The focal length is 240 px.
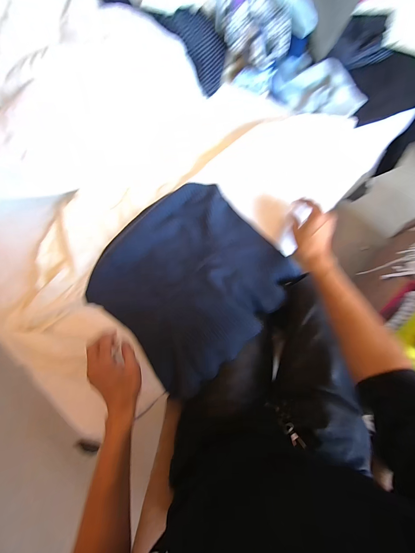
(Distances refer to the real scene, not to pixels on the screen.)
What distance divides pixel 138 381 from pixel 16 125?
1.842 ft

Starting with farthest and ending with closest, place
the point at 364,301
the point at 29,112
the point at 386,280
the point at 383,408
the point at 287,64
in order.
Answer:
the point at 386,280 → the point at 287,64 → the point at 29,112 → the point at 364,301 → the point at 383,408

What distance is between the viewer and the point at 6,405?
3.845ft

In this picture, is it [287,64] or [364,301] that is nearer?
[364,301]

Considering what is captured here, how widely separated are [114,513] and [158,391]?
0.19 meters

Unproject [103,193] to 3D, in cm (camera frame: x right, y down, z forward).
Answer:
(-24.5, -19.5, 56.5)

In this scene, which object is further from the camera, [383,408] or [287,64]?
[287,64]

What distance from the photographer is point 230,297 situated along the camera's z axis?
520mm

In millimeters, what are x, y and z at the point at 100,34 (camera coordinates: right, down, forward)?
(-214, -483, 479)

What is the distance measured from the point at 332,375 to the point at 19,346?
0.64 metres

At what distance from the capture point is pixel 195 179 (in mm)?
552

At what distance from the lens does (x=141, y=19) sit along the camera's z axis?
49.6cm

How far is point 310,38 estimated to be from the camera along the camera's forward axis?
0.57 metres

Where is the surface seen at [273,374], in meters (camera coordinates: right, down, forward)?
(0.164, 0.245, 0.596)

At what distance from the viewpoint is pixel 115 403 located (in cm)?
37.7

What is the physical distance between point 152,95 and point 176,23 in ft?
0.47

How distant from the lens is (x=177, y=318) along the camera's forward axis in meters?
0.51

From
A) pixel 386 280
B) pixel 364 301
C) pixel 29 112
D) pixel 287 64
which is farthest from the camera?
pixel 386 280

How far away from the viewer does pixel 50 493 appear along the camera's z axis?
1143 millimetres

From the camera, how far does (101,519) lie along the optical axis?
1.121 feet

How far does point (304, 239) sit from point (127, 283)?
37.3cm

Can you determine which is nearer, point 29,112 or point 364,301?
point 364,301

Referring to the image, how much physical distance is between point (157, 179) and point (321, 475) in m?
0.68
